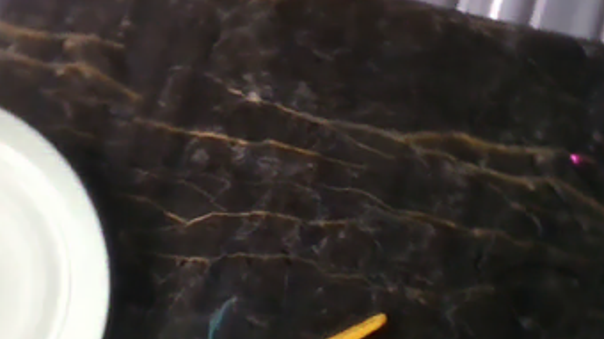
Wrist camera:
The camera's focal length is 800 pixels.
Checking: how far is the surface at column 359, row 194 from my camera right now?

16 in

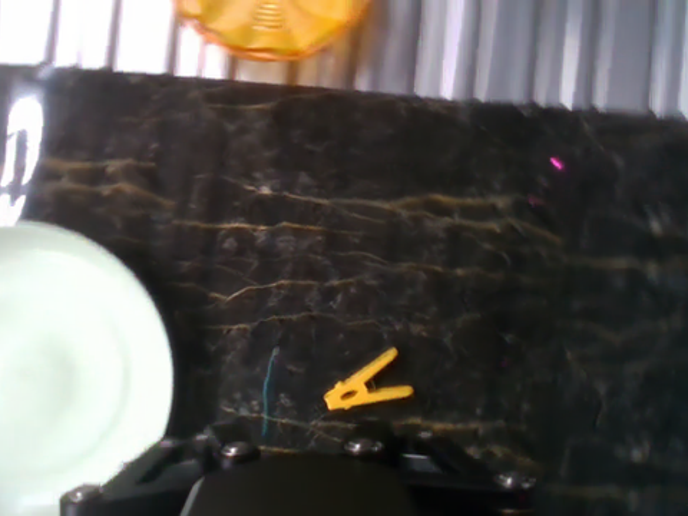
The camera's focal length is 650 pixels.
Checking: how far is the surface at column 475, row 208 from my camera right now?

17 in

